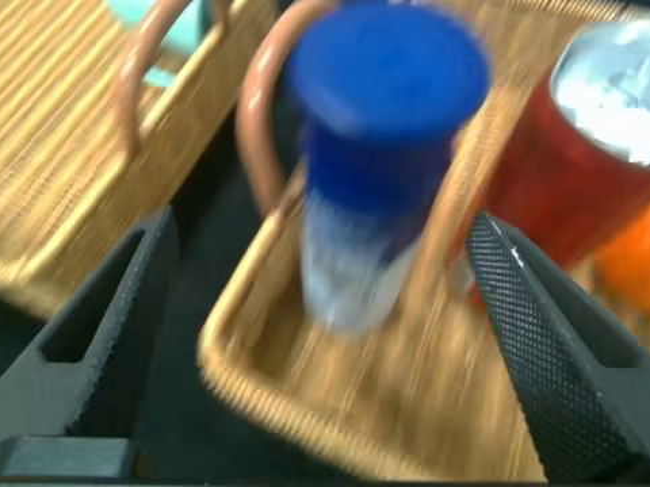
The distance separating the red can @ [596, 135] and the spot at pixel [155, 172] is roughly 9.0 inches.
The distance separating the spot at pixel [199, 253] and the spot at pixel [290, 154] is roughly 3.8 inches.
The distance separating the spot at pixel [263, 188] and the spot at pixel [190, 214] is roughly 4.2 inches.
The distance separating the spot at pixel [259, 65] and the spot at pixel [251, 428] is roughly 7.2 inches.
